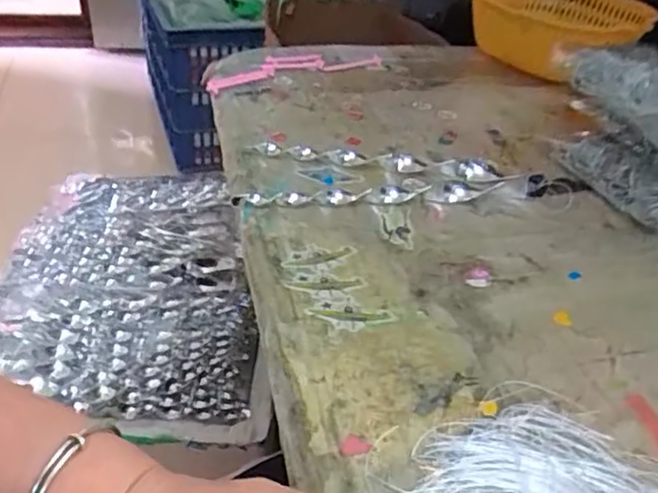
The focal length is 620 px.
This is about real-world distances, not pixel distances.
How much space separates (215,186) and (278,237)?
0.638m

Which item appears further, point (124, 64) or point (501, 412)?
point (124, 64)

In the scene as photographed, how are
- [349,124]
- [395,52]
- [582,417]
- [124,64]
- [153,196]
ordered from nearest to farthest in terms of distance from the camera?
[582,417], [349,124], [395,52], [153,196], [124,64]

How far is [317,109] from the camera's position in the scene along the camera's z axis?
0.739m

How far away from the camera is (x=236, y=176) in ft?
1.945

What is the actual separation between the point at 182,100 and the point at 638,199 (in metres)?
1.538

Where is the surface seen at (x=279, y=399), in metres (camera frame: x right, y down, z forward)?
(-0.031, 0.095, 0.382)

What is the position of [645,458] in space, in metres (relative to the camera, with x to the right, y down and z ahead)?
(0.188, 0.126, 0.367)

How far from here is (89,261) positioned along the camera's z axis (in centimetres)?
88.7

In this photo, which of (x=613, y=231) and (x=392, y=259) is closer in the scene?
(x=392, y=259)

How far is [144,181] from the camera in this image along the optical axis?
3.703 ft

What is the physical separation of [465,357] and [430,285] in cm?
7.8

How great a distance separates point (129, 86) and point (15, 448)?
8.284 feet

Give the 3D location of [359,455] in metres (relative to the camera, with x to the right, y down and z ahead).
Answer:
(0.017, 0.120, 0.353)

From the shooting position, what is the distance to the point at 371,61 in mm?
863

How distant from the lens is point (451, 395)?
0.395 meters

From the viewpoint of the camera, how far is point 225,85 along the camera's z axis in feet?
2.481

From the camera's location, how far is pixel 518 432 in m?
0.367

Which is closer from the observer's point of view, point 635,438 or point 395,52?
point 635,438

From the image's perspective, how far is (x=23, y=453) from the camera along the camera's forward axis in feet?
0.909

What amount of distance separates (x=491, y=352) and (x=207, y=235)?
0.667 meters

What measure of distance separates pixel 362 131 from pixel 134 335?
1.325 feet

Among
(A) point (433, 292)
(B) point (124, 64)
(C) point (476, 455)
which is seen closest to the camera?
(C) point (476, 455)
